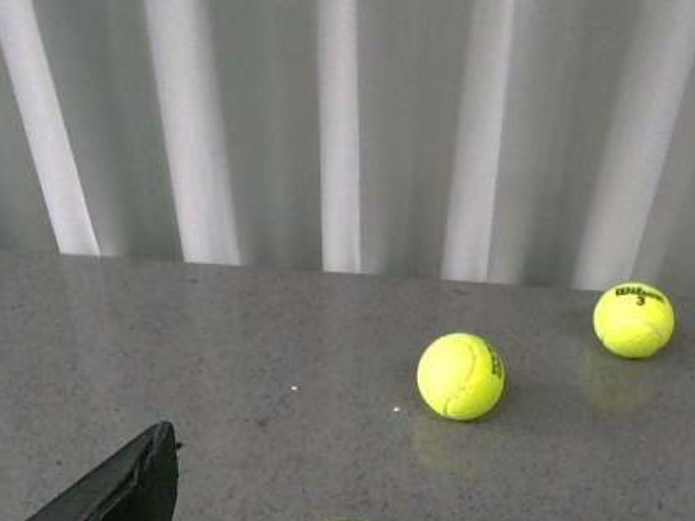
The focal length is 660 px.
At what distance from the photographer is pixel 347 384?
54.4cm

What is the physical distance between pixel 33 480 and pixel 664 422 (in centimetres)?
47.2

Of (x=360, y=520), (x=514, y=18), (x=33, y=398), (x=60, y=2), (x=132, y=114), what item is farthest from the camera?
(x=132, y=114)

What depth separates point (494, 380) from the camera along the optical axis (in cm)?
48.7

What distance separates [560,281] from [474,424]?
277 millimetres

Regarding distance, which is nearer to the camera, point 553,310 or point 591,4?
point 591,4

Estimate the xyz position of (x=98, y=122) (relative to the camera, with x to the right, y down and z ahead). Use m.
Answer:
(-0.248, -0.136, 0.681)

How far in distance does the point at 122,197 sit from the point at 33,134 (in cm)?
10.3

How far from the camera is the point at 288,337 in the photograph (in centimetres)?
60.8

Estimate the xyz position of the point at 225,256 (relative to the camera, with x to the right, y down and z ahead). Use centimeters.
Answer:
(-13.3, -0.3, 73.0)

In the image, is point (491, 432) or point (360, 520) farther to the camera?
point (491, 432)

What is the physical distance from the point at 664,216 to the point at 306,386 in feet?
1.311

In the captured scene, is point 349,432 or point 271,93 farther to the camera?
point 271,93

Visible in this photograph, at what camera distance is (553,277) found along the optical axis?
71.9 cm

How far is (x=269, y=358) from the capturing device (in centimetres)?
57.7

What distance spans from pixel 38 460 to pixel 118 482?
437 mm

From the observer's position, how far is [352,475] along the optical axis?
1.481ft

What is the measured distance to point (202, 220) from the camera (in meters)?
0.711

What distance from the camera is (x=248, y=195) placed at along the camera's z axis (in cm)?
70.1

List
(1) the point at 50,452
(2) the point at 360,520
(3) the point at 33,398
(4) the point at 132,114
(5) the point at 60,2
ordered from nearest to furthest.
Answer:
(2) the point at 360,520, (1) the point at 50,452, (3) the point at 33,398, (5) the point at 60,2, (4) the point at 132,114

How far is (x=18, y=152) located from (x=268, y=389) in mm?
400

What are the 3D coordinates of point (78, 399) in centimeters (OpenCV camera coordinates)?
(-21.2, 11.0, 52.2)

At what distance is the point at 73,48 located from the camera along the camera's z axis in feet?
2.095
